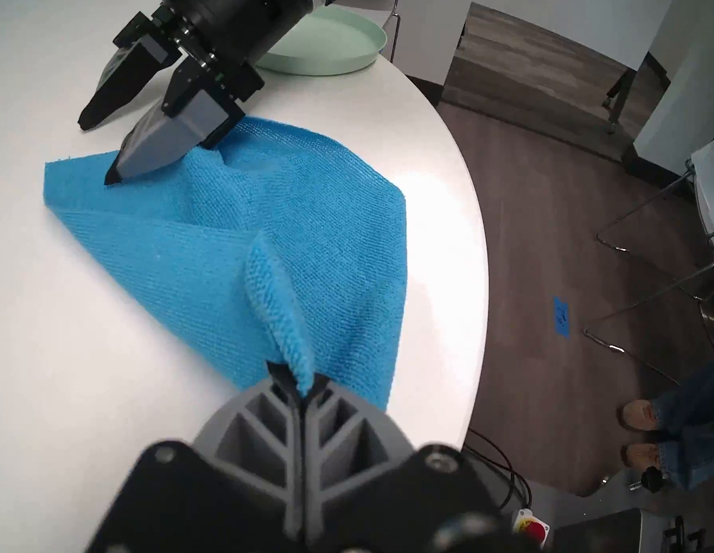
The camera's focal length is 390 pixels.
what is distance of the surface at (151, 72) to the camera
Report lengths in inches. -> 10.4 in
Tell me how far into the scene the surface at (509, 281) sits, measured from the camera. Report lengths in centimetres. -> 131.9 cm
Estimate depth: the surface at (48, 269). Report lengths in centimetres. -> 18.1 cm
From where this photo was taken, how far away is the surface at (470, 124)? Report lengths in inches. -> 77.2 in
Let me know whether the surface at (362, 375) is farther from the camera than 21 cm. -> No
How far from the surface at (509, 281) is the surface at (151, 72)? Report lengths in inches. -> 49.6 in
